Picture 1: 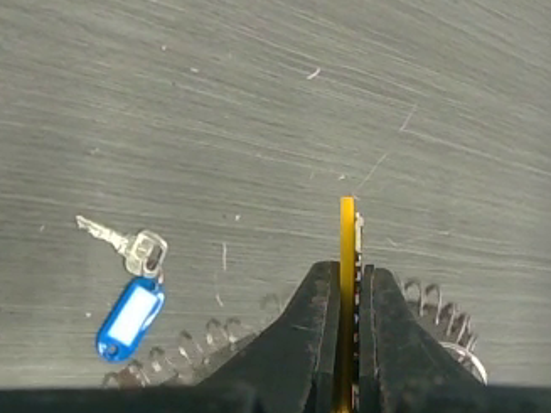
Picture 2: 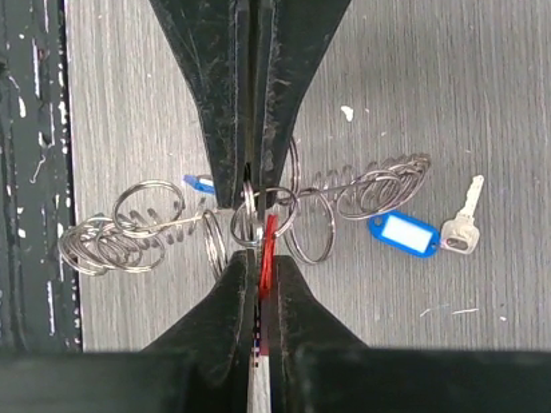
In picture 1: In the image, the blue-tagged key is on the left.
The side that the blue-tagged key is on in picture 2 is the right.
